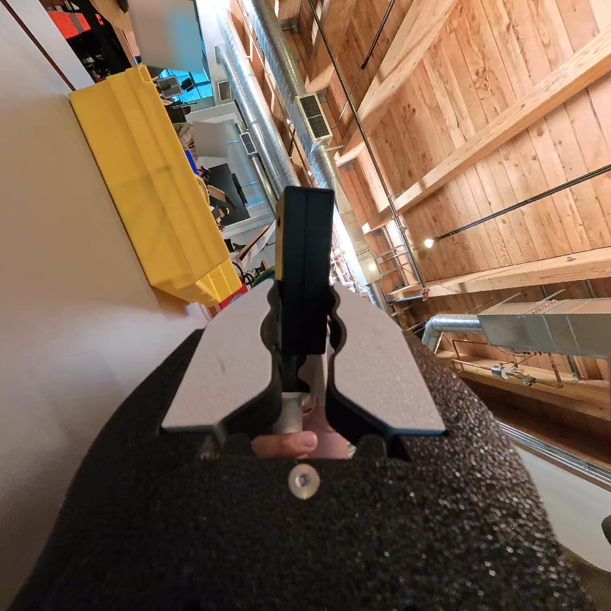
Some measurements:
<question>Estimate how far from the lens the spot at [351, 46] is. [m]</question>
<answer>Around 3.50 m.</answer>
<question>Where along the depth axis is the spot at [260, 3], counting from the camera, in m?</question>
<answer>3.69 m or so.</answer>
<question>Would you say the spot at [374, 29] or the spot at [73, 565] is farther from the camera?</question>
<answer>the spot at [374, 29]</answer>
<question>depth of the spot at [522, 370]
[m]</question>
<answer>Looks like 2.95 m.</answer>
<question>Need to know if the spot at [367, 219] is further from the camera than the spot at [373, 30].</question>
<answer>yes</answer>
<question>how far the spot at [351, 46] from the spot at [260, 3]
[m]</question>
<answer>Approximately 1.52 m.</answer>
